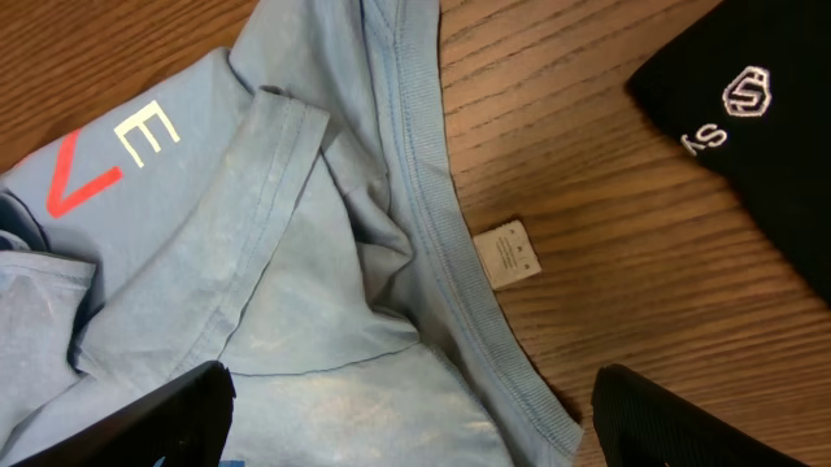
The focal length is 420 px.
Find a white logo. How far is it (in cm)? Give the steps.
Location: (745, 96)
Opposite edges: (746, 68), (746, 116)
Size in the image = 116 - 68 = 48 px
True size ≈ 1.7 cm
Distance = focal length · true size / size in the image = 420 · 1.7 / 48 = 14.9 cm
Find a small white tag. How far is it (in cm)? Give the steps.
Location: (503, 244)
Opposite edges: (496, 229), (517, 280)
Size in the image = √((517 - 496)² + (280 - 229)²) = 55 px
True size ≈ 2.6 cm
Distance = focal length · true size / size in the image = 420 · 2.6 / 55 = 19.9 cm
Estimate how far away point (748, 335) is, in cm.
18.1
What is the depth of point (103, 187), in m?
0.23
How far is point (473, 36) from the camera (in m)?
0.18
